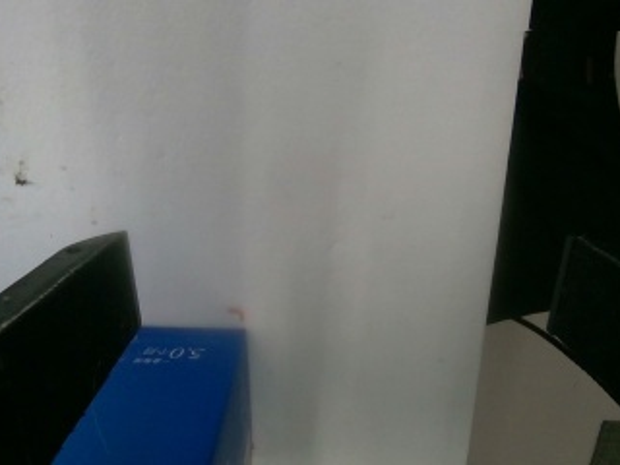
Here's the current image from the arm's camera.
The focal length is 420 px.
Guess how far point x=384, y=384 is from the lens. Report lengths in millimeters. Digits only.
260

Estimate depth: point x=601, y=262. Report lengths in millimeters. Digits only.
82

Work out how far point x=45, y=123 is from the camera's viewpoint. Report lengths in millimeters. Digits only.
211

